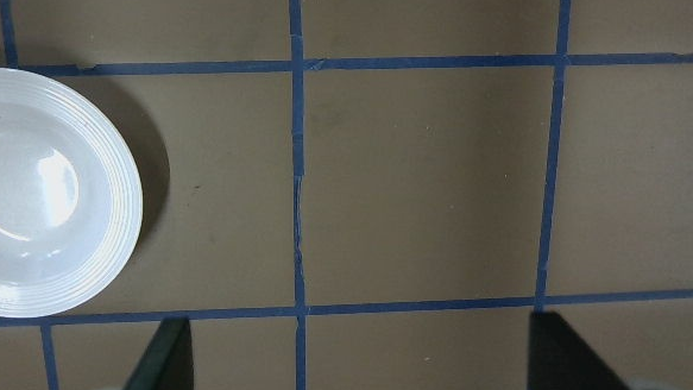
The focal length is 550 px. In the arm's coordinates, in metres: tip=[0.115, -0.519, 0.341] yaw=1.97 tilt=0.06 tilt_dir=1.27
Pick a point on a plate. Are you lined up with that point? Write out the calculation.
Plate: at (109, 200)
Going straight down, the gripper lands at: (310, 133)
Gap right in the image: about -0.176 m
Gap up in the image: about -0.052 m
Image right, in the arm's axes = (cos(yaw), sin(yaw)) = (cos(1.97), sin(1.97)) = (-0.389, 0.921)
Image up, in the arm's axes = (-sin(yaw), cos(yaw)) = (-0.921, -0.389)
Move = gap right * image right + gap up * image up = -0.176 * (-0.389, 0.921) + (-0.052) * (-0.921, -0.389) = (0.116, -0.142) m
Goal = tip + move = (0.115, -0.519) + (0.116, -0.142) = (0.231, -0.661) m
Length of the move = sqrt(0.116^2 + (-0.142)^2) = 0.183 m
Lined up (within 0.02 m)? 0.183 >= 0.02, so no
